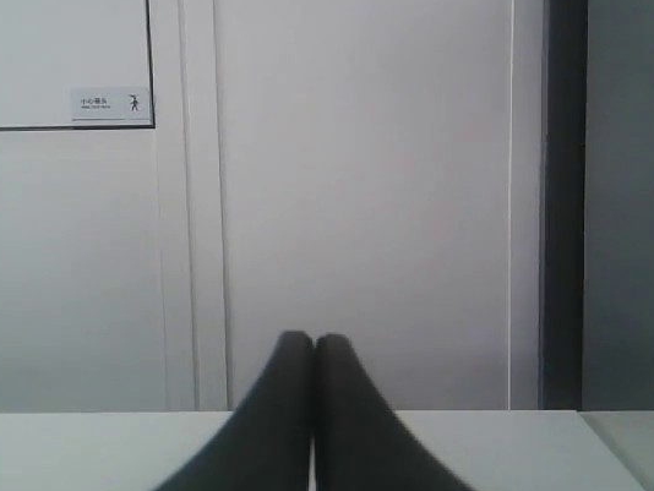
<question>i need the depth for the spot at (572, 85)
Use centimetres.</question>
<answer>~85.8 centimetres</answer>
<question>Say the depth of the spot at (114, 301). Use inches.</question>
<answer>~37.1 inches</answer>
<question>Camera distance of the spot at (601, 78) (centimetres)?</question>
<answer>~86.4 centimetres</answer>
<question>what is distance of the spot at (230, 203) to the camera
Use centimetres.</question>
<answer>~91.4 centimetres</answer>
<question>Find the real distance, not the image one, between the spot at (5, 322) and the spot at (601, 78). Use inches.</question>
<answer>~38.3 inches</answer>
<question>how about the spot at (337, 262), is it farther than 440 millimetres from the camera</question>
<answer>Yes</answer>
